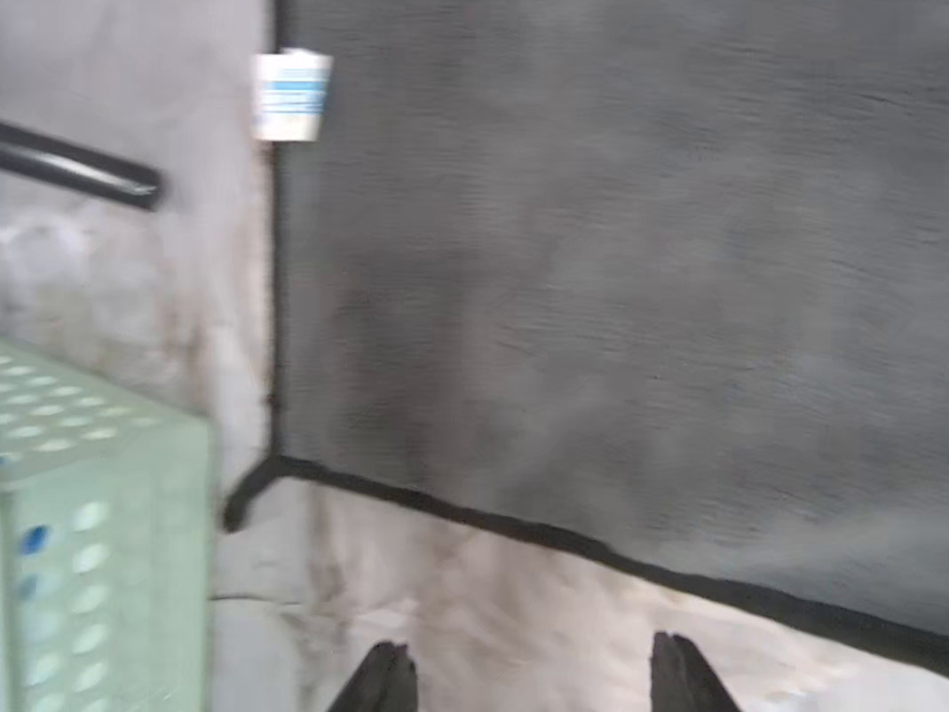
Question: How much lateral travel brings the tool tip in line with the green basket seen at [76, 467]?
A. 14.4 centimetres to the right
B. 14.4 centimetres to the left
Answer: B.

Question: Question for the scene: gripper goes 4 centimetres ahead in its facing direction — is the green basket still beyond it?
A. Yes
B. No
Answer: A.

